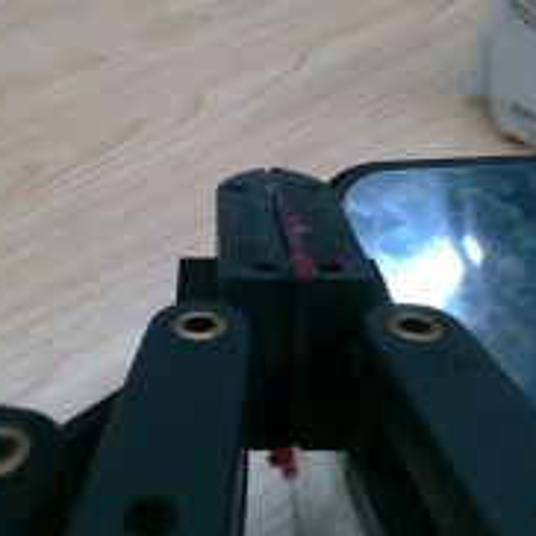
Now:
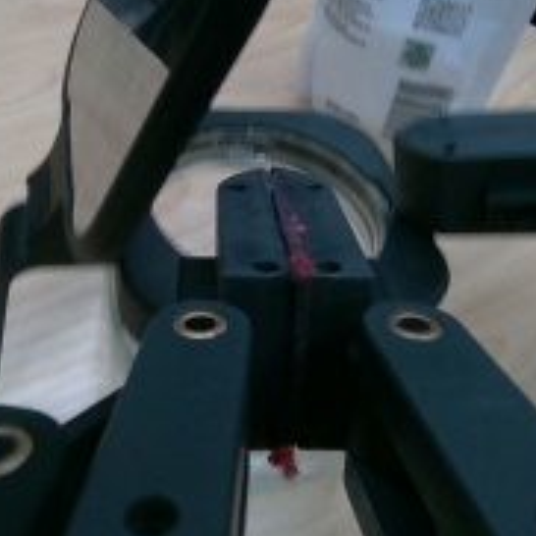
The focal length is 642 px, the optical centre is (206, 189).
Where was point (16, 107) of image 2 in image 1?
[165, 141]
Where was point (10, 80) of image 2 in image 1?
[153, 110]
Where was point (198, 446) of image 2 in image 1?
on the gripper
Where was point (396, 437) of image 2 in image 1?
on the gripper
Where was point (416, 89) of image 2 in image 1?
out of view
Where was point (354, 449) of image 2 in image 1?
on the gripper
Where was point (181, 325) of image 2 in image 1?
on the gripper
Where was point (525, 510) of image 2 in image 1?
on the gripper
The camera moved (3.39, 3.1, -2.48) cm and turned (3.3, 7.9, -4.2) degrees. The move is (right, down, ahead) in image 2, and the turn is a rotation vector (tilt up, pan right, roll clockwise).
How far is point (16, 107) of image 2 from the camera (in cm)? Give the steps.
In image 1: (165, 141)
Lens distortion: small
Corrected for the turn = (165, 141) rotated by (-3.3, -7.9, 4.2) degrees = (77, 171)
Shift in y = 171 - 107 = 64 px
Pixels from centre = 171 - 189 = -18 px
Depth = (focal length · move down - pixels from centre · move ahead) / shift = (642 · 3.1 - (-18) · (-2.48)) / 64 = (1990.2 - 44.64) / 64 = 1945.56 / 64 = 30.4 cm
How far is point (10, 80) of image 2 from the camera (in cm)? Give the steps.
In image 1: (153, 110)
Lens distortion: small
Corrected for the turn = (153, 110) rotated by (-3.3, -7.9, 4.2) degrees = (68, 139)
Shift in y = 139 - 80 = 59 px
Pixels from centre = 139 - 189 = -50 px
Depth = (focal length · move down - pixels from centre · move ahead) / shift = (642 · 3.1 - (-50) · (-2.48)) / 59 = (1990.2 - 124) / 59 = 1866.2 / 59 = 31.6 cm
